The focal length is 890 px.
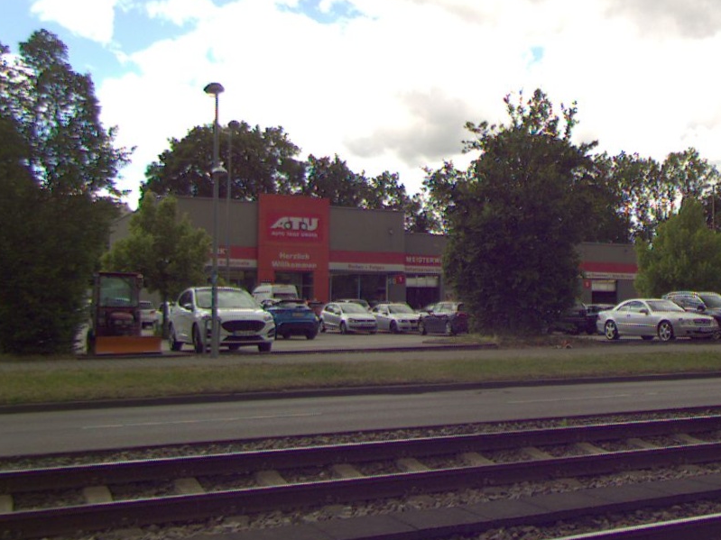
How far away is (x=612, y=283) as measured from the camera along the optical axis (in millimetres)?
76899

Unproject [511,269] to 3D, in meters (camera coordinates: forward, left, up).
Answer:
(25.36, -4.39, 0.03)

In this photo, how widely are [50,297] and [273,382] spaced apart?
691 centimetres

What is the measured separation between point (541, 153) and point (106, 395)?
16.2 metres

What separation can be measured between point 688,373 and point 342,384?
7542mm

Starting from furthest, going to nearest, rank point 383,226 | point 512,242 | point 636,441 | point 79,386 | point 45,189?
point 383,226
point 512,242
point 45,189
point 79,386
point 636,441

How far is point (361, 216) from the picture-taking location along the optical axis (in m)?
65.6

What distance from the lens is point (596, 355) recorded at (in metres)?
20.6

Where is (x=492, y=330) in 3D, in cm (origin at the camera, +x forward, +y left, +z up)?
(2542, -383, -168)

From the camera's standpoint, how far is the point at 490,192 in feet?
93.0

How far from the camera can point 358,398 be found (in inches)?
539

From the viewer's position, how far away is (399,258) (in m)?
66.6

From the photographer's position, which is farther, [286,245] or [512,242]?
[286,245]

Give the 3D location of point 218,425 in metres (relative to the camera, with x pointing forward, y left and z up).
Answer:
(10.35, 1.56, -1.70)

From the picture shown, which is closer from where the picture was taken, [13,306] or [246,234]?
[13,306]

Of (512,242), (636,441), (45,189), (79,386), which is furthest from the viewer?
(512,242)

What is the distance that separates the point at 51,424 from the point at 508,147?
18157 mm

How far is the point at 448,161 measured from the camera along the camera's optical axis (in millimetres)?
27333

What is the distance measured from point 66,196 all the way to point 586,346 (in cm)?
1243

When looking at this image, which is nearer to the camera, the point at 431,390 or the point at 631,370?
the point at 431,390

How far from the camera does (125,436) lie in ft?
31.9

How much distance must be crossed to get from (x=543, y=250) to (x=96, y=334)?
12.8 meters

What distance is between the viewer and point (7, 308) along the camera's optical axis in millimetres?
20028
